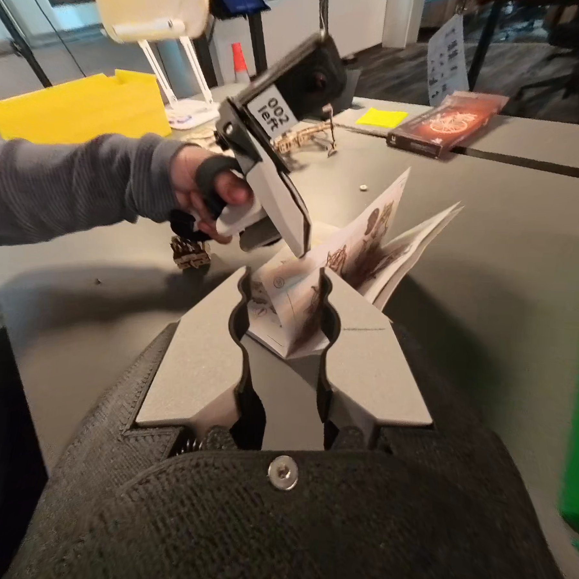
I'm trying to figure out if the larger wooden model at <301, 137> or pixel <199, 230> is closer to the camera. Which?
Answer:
pixel <199, 230>
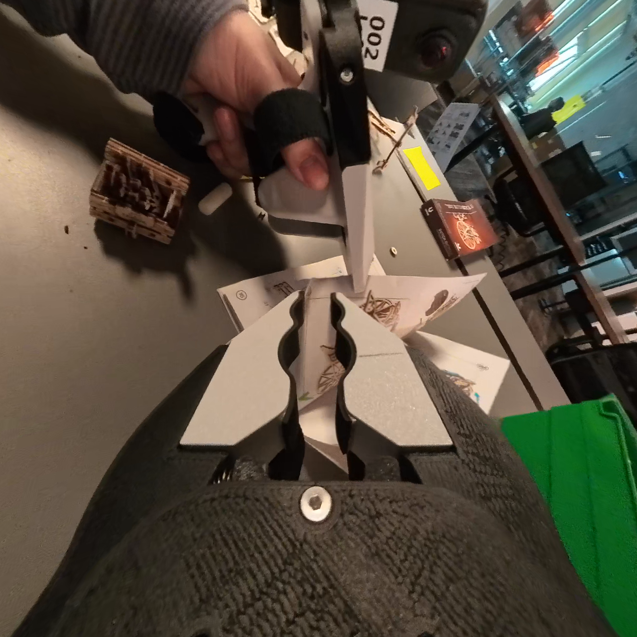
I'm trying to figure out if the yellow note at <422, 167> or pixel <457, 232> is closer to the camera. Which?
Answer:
pixel <457, 232>
